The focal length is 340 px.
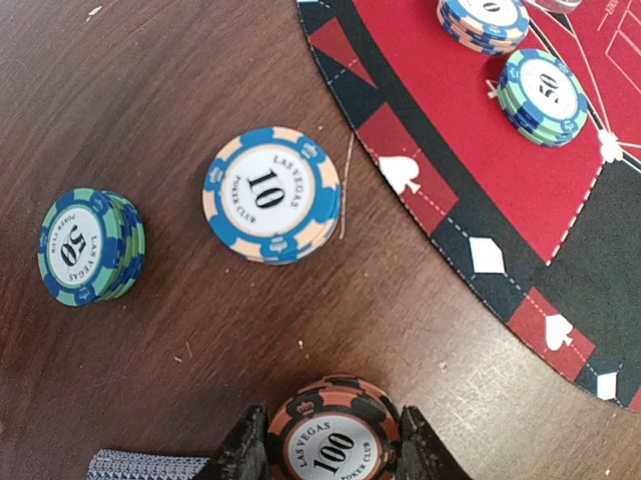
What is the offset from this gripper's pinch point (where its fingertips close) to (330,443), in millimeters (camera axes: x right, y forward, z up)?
(-1, -11, 0)

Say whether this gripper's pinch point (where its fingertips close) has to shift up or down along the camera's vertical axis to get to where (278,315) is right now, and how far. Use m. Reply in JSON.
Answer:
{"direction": "up", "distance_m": 0.031}

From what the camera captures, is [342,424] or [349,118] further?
[349,118]

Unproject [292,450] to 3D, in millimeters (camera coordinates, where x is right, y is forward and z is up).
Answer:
(-10, 82, -56)

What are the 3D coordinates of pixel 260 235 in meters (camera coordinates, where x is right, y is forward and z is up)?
(-0.020, 0.094, 0.004)

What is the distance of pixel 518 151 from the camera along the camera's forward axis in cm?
11.1

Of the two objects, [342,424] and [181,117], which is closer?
[342,424]

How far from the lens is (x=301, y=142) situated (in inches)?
3.81

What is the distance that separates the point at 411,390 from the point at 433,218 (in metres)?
0.06

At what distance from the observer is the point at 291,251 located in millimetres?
94

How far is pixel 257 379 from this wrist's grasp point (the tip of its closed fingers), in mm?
30

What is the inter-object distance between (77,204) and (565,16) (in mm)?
239

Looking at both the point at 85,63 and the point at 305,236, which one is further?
the point at 85,63

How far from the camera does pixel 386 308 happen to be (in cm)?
10.8

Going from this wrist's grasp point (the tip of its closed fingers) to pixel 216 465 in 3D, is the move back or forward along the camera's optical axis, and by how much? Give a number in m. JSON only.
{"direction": "back", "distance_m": 0.033}

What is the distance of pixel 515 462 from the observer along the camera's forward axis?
10.1 centimetres

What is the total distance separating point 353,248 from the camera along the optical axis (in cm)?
11.0

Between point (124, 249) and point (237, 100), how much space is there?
0.224ft

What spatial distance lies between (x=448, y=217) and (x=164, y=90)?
4.81 inches

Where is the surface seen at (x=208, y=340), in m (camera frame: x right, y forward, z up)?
(-0.042, 0.108, -0.031)

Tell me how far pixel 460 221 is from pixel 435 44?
7.5cm

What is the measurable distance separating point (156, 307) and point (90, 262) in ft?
0.10

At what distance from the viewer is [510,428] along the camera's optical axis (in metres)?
0.10

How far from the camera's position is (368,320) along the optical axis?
0.11 metres

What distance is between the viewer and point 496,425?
4.07 inches
